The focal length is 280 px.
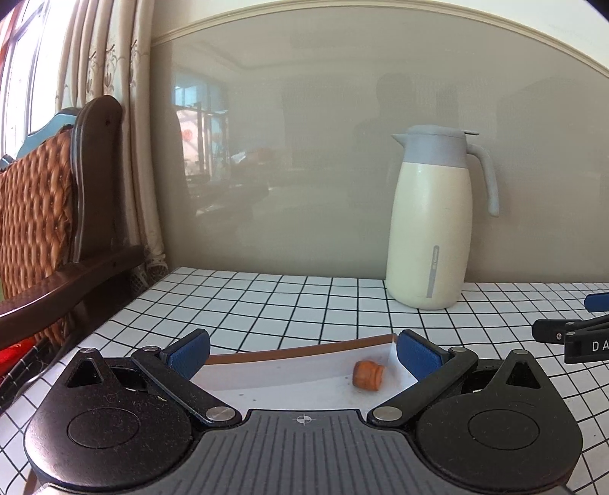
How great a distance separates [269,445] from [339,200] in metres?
0.497

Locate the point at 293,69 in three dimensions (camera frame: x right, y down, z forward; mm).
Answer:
(-21, -364, 447)

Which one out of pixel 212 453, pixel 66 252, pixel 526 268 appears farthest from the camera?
pixel 526 268

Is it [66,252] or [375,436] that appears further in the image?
[66,252]

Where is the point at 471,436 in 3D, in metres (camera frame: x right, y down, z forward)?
(0.037, 0.039, 0.046)

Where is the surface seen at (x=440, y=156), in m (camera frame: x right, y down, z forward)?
(0.186, -0.145, 0.340)

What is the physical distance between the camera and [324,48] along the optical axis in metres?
0.422

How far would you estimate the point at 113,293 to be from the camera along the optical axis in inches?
18.92

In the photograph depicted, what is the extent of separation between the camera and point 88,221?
431 mm

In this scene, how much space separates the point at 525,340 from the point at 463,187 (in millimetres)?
239

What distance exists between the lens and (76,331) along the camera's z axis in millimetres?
418

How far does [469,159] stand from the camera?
43.8cm

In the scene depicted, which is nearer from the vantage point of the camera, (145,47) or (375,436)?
(375,436)

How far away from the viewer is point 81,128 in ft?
1.229

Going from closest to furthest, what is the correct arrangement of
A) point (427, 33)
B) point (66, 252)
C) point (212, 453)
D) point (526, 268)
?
point (212, 453), point (427, 33), point (66, 252), point (526, 268)

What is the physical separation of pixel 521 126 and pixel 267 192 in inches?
21.15

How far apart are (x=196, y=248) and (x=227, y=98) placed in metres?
0.331

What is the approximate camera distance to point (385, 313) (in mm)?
407

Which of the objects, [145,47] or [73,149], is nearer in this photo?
[73,149]

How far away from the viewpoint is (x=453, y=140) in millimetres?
330

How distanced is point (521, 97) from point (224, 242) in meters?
0.701

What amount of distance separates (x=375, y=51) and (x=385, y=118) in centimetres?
13.8

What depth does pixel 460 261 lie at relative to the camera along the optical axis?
1.261 feet
